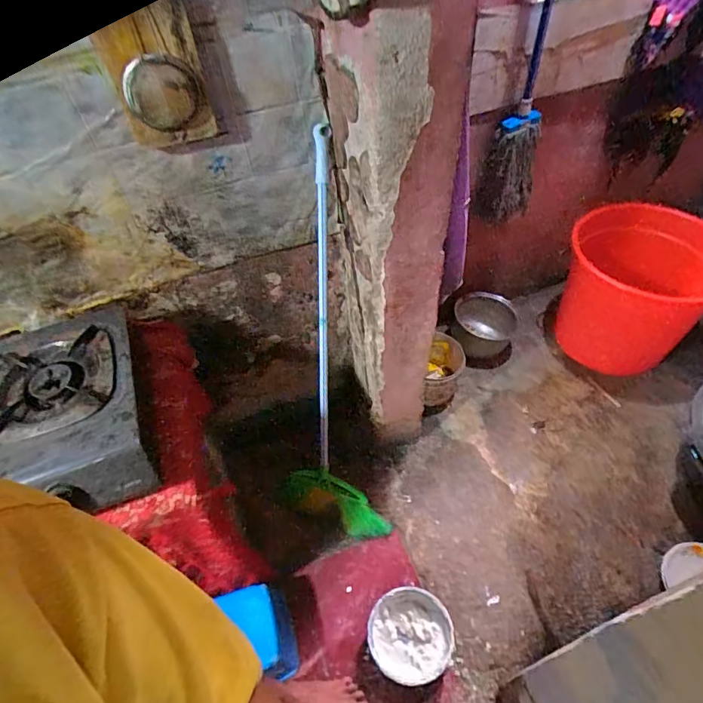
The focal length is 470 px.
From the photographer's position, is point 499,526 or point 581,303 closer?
point 499,526

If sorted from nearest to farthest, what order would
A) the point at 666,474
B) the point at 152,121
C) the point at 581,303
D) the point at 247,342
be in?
the point at 152,121 < the point at 247,342 < the point at 666,474 < the point at 581,303

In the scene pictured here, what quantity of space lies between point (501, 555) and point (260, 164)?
1150 mm

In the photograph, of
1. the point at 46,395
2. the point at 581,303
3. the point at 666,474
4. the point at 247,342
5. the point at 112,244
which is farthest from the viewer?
the point at 581,303

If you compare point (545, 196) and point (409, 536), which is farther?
point (545, 196)

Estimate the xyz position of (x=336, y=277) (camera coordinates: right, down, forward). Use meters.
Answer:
(-0.039, -0.188, 1.192)

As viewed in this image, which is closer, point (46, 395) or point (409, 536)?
point (46, 395)

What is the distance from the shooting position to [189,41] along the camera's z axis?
0.623 meters

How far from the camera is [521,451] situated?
152.3 cm

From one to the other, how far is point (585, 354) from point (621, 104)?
32.37 inches

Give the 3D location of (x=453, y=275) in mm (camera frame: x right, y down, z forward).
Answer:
(245, -182, 1128)

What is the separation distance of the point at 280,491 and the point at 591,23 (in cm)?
144.7

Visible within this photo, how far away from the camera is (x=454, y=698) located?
1106 millimetres

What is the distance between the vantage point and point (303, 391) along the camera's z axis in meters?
1.378

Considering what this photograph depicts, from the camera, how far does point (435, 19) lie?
22.02 inches

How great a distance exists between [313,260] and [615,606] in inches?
46.39

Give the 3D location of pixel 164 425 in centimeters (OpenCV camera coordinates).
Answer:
(-47.2, 18.8, 119.1)

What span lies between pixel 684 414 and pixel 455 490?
2.580 feet

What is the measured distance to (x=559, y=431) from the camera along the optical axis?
61.53 inches

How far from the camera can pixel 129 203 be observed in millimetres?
883

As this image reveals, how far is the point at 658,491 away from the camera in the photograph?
1.437m

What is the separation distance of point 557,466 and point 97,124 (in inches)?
58.59

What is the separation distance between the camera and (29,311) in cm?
96.4
